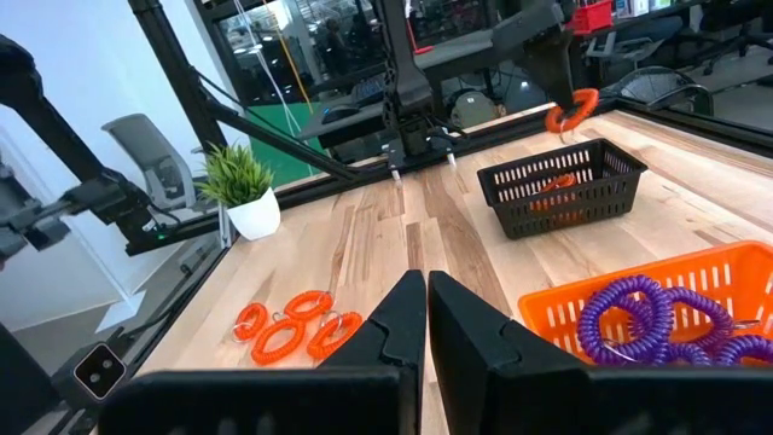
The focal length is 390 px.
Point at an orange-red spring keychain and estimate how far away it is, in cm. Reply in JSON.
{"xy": [315, 349], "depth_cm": 36.4}
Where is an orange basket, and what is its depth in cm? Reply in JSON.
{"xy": [726, 272], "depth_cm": 24.8}
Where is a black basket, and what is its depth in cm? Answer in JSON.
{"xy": [533, 212], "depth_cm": 41.1}
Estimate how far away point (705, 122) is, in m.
0.520
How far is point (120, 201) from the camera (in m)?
0.776
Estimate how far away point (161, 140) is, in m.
2.927
